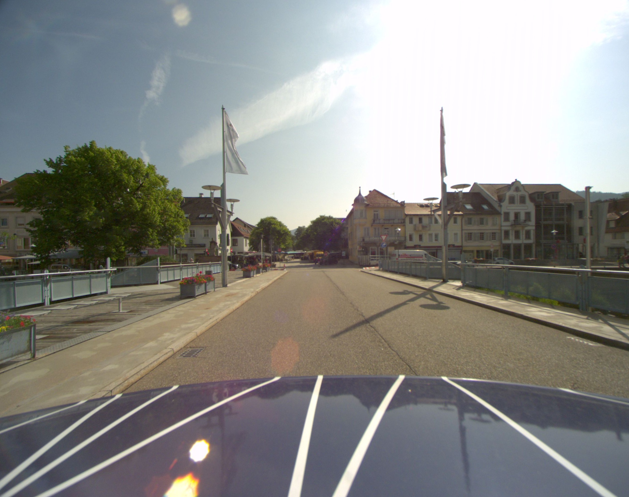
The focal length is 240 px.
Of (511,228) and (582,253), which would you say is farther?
(582,253)

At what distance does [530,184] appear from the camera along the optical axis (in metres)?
51.6

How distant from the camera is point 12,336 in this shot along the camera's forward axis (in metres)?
3.41

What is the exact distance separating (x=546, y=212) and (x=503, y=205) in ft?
34.6

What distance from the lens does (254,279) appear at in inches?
654

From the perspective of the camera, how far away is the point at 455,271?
1233 cm

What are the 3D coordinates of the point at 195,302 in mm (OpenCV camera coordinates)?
(-4190, 1905, 8564)

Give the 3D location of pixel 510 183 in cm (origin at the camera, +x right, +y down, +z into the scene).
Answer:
(4260, -1406, 5165)

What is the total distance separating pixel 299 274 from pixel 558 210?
187ft

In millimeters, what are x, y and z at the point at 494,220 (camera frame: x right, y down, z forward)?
(33852, -5154, 44430)

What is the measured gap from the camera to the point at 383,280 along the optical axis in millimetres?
15303

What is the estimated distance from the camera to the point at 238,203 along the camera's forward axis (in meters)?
13.0

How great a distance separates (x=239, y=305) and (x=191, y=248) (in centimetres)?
3767

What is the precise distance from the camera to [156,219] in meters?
23.2

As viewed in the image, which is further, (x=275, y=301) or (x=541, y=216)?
(x=541, y=216)

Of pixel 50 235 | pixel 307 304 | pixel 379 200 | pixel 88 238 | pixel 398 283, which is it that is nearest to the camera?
pixel 307 304

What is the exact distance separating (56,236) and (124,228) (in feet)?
14.7

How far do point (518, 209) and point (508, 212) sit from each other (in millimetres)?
2014

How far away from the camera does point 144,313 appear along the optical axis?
22.8ft

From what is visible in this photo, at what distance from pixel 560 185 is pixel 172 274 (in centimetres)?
7407

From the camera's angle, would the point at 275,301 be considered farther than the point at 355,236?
No

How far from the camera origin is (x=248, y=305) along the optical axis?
8.28 metres

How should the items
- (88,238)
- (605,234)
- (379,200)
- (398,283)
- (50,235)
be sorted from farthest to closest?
(605,234) → (379,200) → (88,238) → (50,235) → (398,283)
